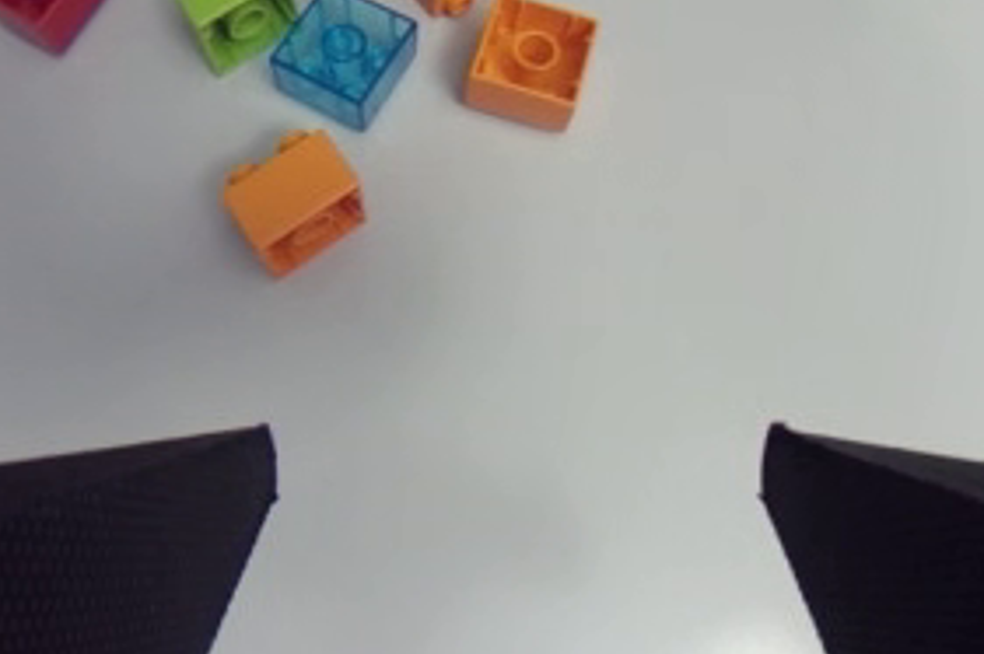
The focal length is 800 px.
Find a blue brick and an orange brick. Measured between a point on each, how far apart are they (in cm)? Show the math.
Blue brick: at (344, 50), depth ≈ 22.2 cm
Orange brick: at (534, 54), depth ≈ 23.4 cm
Difference across the image ≈ 5.5 cm
Depth difference = 23.4 − 22.2 = 1.2 cm
Total distance = √(difference across the image² + depth difference²) = √(5.5² + 1.2²) = 5.6 cm
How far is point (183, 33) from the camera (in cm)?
23.7
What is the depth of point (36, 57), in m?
0.227
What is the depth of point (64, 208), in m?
0.215
